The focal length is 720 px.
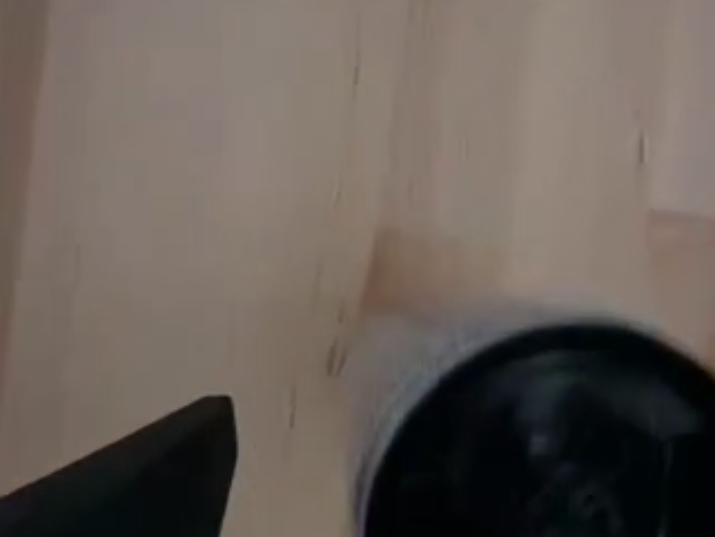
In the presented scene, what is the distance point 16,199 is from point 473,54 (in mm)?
151

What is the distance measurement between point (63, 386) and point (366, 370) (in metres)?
0.095

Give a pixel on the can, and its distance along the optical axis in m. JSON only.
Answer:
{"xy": [560, 495], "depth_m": 0.095}

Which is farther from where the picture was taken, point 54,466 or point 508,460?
point 54,466

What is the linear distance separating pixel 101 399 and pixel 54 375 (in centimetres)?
1.6

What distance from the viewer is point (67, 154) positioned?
0.237 m

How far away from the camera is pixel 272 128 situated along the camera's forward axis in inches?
9.40

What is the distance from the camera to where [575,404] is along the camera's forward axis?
0.098m

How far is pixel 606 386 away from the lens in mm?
99

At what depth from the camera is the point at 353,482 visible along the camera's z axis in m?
0.235

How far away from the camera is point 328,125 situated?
24.0 cm

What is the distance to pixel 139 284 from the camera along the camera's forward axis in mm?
237

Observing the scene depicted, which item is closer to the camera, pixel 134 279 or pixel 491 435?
pixel 491 435

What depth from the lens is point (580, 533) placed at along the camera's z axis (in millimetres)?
94

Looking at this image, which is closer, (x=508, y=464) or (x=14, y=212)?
(x=508, y=464)

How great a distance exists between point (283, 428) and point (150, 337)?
52 millimetres

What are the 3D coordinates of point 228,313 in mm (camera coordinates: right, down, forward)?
(-41, 15, 238)

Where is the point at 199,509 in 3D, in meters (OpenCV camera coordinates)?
(-0.020, 0.031, 0.093)
